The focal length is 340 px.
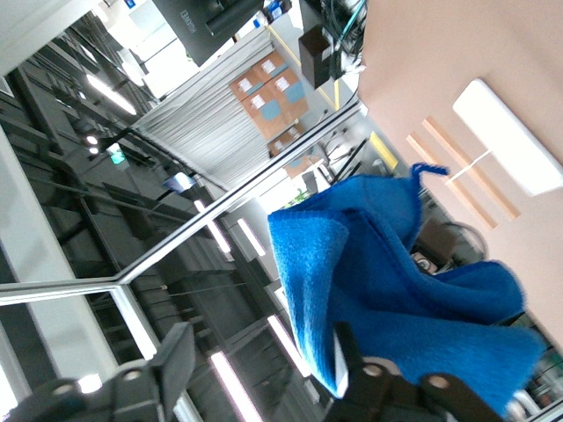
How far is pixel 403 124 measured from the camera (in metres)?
1.073

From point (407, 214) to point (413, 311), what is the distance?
0.067m

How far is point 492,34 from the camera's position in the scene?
0.539 meters

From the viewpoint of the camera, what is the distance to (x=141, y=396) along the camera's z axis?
0.100 m

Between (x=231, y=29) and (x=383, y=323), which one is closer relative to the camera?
(x=383, y=323)

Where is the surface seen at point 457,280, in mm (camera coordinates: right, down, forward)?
(108, 42, 210)

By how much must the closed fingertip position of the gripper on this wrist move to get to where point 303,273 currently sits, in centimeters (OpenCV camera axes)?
(2.0, -3.0, 0.4)

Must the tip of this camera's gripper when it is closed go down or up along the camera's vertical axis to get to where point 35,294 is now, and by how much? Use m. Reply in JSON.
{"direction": "down", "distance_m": 0.182}

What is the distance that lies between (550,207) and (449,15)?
0.425 m

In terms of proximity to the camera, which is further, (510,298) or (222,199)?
(222,199)

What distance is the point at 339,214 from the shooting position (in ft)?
0.564

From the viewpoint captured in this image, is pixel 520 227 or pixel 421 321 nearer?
pixel 421 321

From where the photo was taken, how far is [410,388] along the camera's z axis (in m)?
0.109

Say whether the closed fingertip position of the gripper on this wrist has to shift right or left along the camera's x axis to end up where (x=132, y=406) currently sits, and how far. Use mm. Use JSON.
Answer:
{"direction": "left", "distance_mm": 30}

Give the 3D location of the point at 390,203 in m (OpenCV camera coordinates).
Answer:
(0.068, -0.006, 0.217)

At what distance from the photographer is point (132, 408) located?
91mm

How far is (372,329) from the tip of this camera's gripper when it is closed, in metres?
0.056

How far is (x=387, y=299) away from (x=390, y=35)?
81.2cm

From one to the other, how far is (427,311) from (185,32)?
3.377 ft

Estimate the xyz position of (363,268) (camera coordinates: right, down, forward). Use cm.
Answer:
(4.4, 3.1, 18.8)

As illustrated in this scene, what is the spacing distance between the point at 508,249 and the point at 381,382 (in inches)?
41.15

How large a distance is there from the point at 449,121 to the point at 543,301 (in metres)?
0.608

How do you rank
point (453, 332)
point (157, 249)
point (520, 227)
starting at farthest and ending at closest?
point (157, 249), point (520, 227), point (453, 332)

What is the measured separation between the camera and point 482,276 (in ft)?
0.669

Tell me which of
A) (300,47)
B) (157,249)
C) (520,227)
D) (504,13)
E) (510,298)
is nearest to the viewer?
(510,298)

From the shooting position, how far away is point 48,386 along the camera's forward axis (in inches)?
4.05

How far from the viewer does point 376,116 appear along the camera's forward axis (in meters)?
1.236
